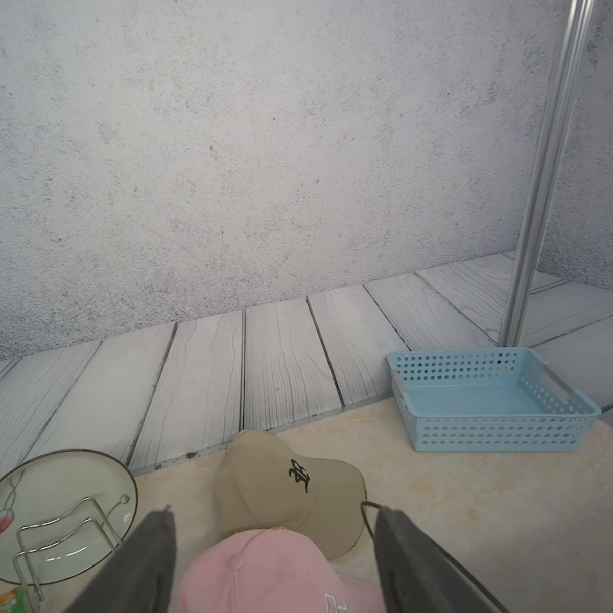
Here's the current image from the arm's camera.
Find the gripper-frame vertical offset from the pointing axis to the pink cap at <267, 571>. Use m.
0.278 m down

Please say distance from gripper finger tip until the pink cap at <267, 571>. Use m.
0.313 m

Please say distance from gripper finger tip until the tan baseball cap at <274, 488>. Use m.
0.407 m

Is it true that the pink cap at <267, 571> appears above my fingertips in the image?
no

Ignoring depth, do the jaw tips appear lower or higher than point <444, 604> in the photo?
higher

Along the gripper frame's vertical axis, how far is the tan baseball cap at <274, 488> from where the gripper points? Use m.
0.311 m down

